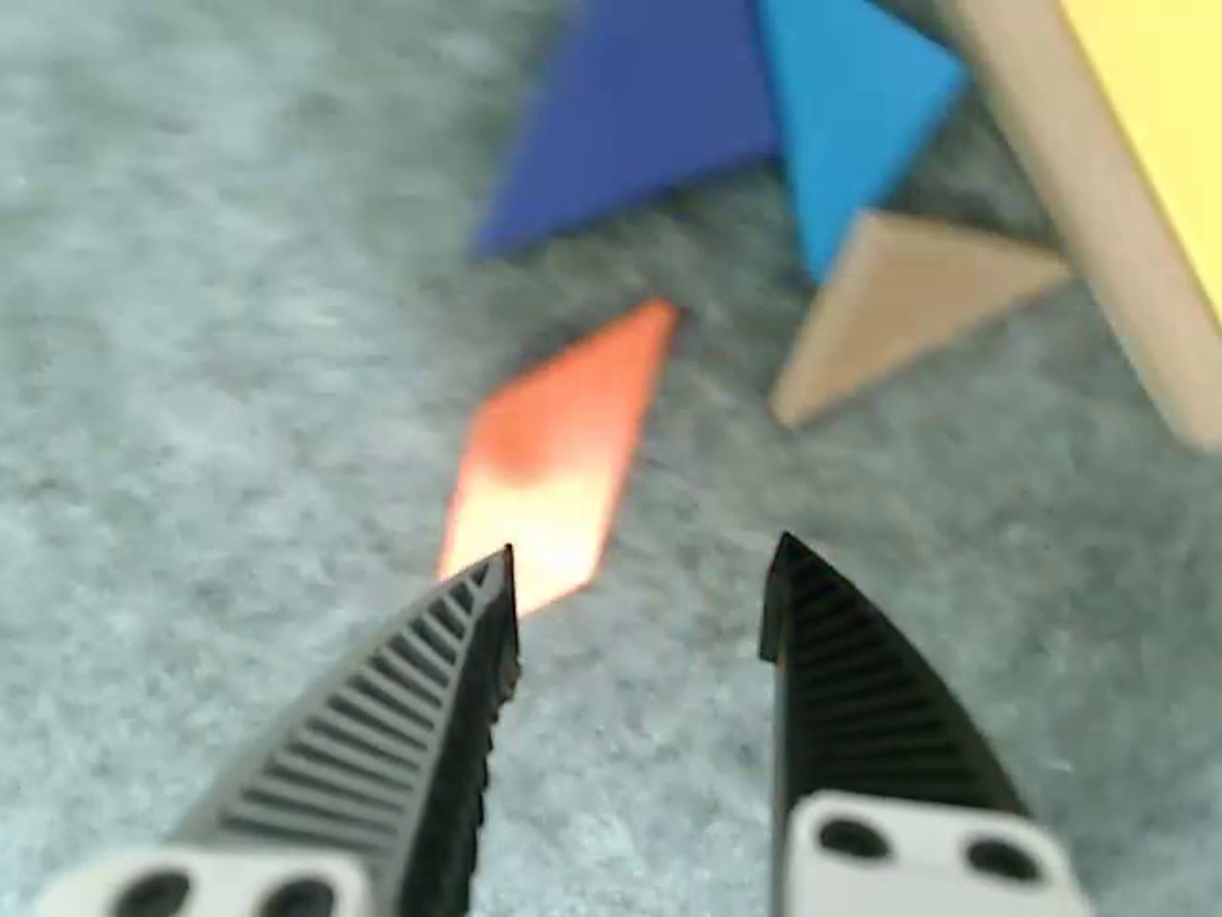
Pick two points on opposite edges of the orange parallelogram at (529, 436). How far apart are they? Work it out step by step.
Physical size ≈ 2.5 cm
Opposite edges: (474, 418), (626, 468)
Apparent size = √((626 - 474)² + (468 - 418)²) = 160 px
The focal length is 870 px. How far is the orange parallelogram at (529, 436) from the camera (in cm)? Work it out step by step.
Distance = focal length × physical size / apparent size = 870 × 2.5 / 160 = 13.6 cm
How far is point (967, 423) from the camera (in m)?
0.137
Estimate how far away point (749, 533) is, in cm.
14.3
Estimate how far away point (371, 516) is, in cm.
14.1
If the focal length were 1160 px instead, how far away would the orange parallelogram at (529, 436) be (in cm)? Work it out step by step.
Distance = focal length × physical size / apparent size = 1160 × 2.5 / 160 = 18.1 cm
